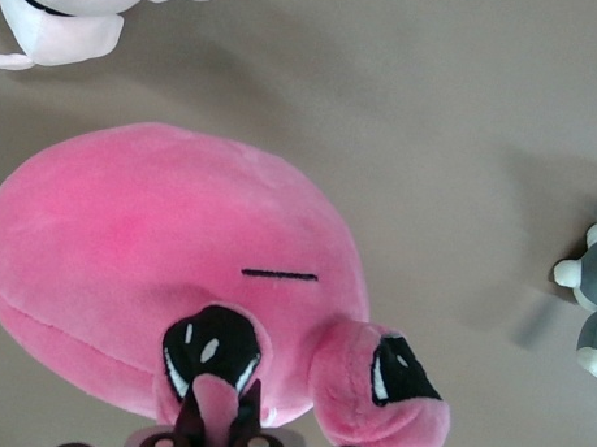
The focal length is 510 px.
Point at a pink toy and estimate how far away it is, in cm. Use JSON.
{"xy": [163, 259], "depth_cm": 19.0}
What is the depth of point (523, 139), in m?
0.613
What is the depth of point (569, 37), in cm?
58.4
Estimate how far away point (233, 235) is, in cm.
19.2
